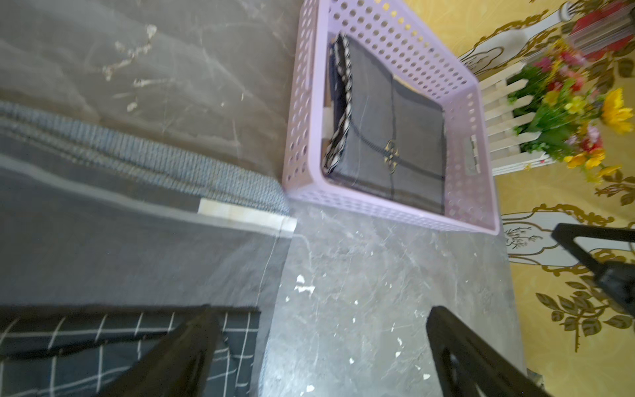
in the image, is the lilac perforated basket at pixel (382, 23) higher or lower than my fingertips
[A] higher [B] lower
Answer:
[A]
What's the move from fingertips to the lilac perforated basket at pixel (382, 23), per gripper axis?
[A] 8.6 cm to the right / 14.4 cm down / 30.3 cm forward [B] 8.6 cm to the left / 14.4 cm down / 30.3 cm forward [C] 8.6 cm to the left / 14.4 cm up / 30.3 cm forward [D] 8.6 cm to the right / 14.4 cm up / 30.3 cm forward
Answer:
[D]
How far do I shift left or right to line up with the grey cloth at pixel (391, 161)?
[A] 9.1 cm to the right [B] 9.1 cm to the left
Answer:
[A]
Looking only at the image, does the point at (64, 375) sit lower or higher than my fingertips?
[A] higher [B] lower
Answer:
[B]
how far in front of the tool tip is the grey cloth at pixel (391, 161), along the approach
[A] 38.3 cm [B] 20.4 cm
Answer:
[B]
